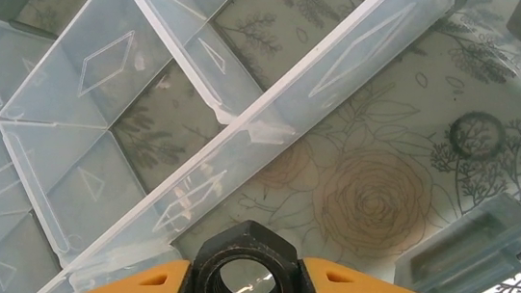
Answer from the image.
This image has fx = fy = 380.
1. What is the distance between the camera and the black hex nut at (246, 243) in cm? Roughly is fine.
Looks like 8 cm.
